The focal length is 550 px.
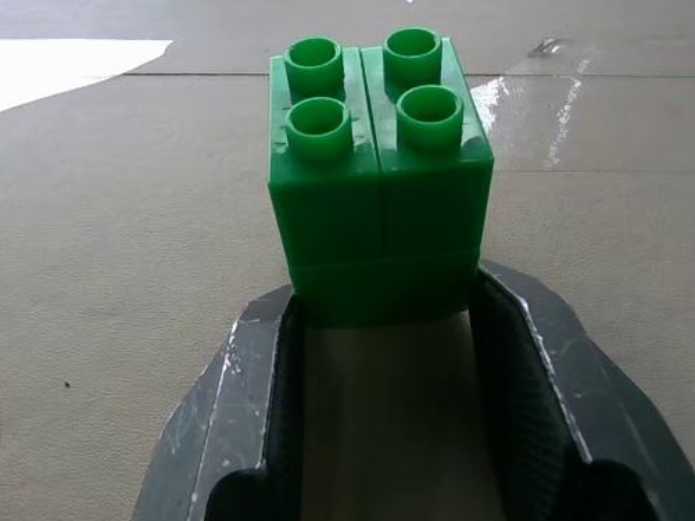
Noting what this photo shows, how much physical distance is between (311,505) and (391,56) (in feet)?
0.242

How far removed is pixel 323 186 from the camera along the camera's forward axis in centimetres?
8.2

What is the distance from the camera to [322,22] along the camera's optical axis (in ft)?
0.643

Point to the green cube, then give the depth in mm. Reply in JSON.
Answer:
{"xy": [372, 182], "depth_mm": 82}

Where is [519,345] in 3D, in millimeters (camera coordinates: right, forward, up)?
(26, 84, -13)

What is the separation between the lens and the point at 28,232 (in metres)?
0.130

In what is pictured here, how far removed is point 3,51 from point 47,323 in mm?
143

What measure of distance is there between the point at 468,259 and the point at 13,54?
0.190 m

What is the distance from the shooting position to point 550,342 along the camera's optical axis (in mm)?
78

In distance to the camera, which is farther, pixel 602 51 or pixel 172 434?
pixel 602 51

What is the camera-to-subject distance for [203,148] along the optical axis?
0.488 feet

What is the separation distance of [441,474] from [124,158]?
0.116 metres

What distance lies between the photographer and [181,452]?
0.221ft

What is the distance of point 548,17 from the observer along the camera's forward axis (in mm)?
188

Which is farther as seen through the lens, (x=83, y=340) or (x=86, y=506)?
(x=83, y=340)

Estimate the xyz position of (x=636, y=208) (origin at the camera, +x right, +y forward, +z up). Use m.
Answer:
(0.064, 0.122, 0.012)

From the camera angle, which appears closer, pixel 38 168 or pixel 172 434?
pixel 172 434

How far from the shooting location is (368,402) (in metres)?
0.093
